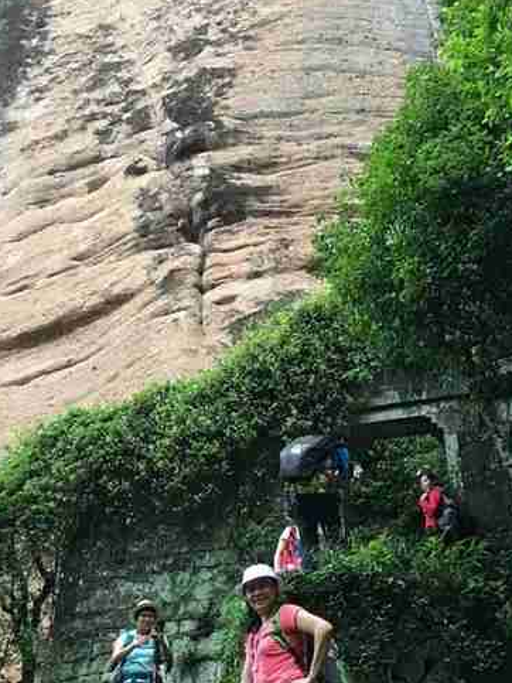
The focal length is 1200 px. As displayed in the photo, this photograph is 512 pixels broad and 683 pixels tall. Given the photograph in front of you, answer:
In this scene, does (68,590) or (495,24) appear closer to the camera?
(495,24)

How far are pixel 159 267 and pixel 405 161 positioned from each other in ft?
15.4

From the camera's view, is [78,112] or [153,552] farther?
[78,112]

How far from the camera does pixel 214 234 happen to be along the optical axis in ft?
45.2

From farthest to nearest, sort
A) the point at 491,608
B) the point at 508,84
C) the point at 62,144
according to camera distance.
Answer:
the point at 62,144 → the point at 508,84 → the point at 491,608

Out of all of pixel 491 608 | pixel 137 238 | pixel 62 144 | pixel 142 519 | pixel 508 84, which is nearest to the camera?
pixel 491 608

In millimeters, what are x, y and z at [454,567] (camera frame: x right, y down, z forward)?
(1203, 1372, 7167)

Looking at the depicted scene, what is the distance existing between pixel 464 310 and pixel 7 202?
8710 mm

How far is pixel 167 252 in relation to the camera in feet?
45.2

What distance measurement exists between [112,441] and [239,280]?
328cm

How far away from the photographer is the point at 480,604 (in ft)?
22.9

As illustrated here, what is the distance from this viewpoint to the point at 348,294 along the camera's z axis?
9.86m

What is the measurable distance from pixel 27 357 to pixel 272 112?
461 cm

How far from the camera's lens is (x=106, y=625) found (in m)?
9.27

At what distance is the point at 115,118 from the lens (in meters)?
16.7

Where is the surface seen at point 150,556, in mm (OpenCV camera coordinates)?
(-845, 1729, 9632)

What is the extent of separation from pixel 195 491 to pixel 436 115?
368 centimetres

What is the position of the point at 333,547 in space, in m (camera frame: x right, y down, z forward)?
(0.55, 1.47, 8.47)

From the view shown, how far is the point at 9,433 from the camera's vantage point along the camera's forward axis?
12574 mm

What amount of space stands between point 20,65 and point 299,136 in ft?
18.8

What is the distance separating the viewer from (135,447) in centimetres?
1019

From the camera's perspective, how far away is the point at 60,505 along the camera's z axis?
10002 mm

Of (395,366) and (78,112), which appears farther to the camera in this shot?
(78,112)
